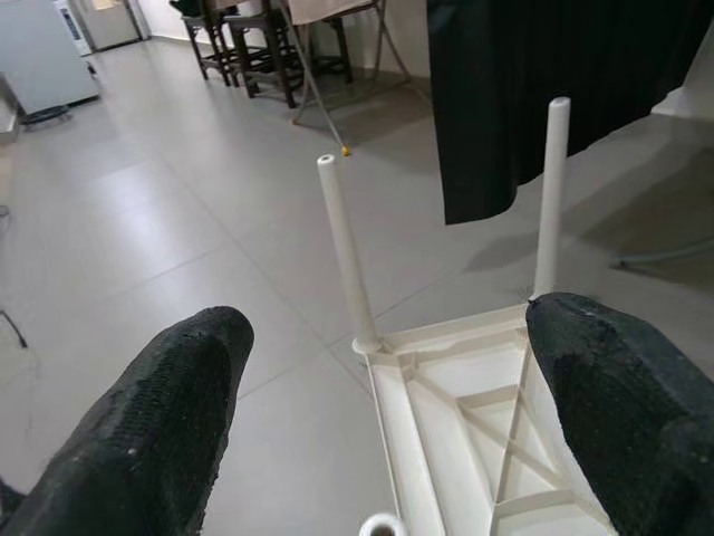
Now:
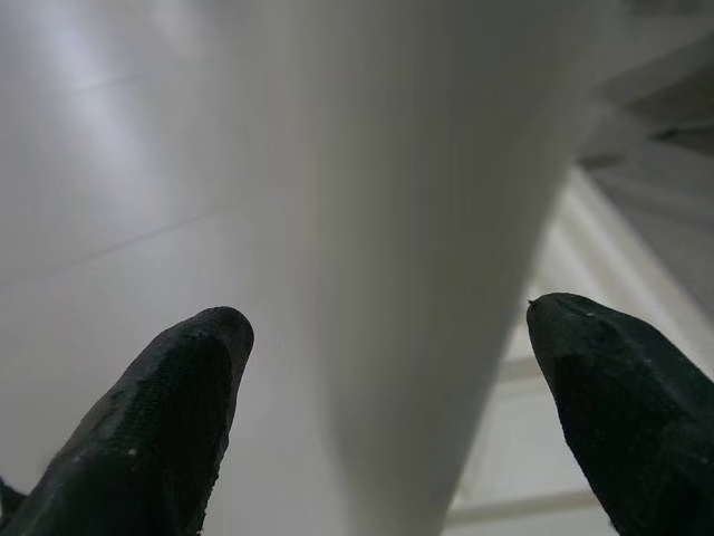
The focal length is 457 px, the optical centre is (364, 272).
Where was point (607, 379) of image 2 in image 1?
on the gripper
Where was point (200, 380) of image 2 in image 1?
on the gripper
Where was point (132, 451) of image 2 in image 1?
on the gripper
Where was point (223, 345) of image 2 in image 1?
on the gripper
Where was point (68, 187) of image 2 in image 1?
hidden
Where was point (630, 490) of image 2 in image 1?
on the gripper
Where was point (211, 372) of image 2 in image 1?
on the gripper
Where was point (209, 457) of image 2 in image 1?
on the gripper
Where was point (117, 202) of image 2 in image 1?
hidden
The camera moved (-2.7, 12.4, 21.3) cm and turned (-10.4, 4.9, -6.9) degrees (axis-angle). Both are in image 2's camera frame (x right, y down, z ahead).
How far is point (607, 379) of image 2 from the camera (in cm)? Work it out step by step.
In image 1: it moves with the camera, so can't triangulate
Depth ≈ 7.3 cm
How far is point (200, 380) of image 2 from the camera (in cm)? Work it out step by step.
In image 1: it moves with the camera, so can't triangulate
Depth ≈ 7.6 cm
